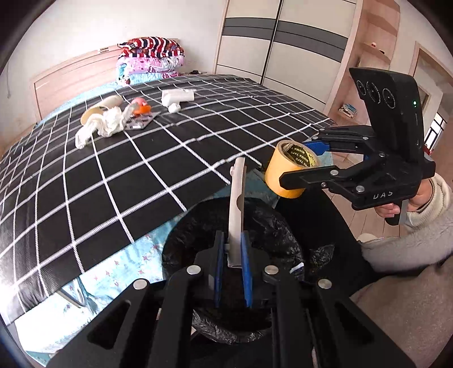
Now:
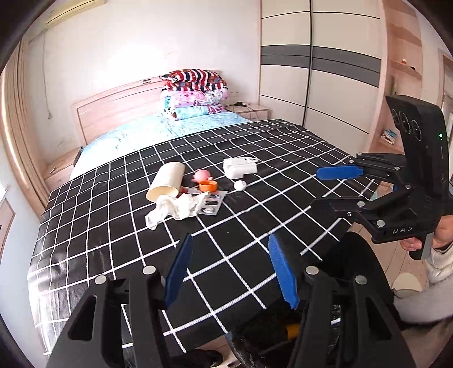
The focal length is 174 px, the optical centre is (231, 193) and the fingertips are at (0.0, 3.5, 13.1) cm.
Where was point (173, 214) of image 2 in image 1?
[101, 131]
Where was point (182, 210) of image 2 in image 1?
[110, 125]
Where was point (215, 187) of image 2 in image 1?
[147, 109]
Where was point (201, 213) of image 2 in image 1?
[129, 128]
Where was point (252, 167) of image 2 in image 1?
[190, 95]
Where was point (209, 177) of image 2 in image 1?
[144, 103]
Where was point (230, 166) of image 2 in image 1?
[166, 94]
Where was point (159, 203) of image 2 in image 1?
[89, 121]
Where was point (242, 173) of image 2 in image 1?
[178, 100]
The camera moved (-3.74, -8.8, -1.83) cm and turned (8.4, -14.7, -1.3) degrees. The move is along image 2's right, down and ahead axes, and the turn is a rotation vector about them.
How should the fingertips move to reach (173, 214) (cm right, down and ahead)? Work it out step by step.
Same point in image 1: (101, 131)
Lens distortion: too large to triangulate
Estimated depth ~ 23.7 cm
Right of the camera ~ -8.3 cm
Down from the camera ~ 2.9 cm
Offset = (right, down, depth) - fingertips = (-8.3, 2.9, 23.7) - (0.0, 3.5, 13.1) = (-8.3, -0.6, 10.6) cm
Would closing now pinch that exact spot? no
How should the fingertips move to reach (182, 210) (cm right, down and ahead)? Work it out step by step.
Same point in image 1: (110, 125)
Lens distortion: too large to triangulate
Estimated depth ~ 23.8 cm
Right of the camera ~ -6.9 cm
Down from the camera ~ 2.4 cm
Offset = (right, down, depth) - fingertips = (-6.9, 2.4, 23.8) - (0.0, 3.5, 13.1) = (-6.9, -1.1, 10.7) cm
Would closing now pinch that exact spot? no
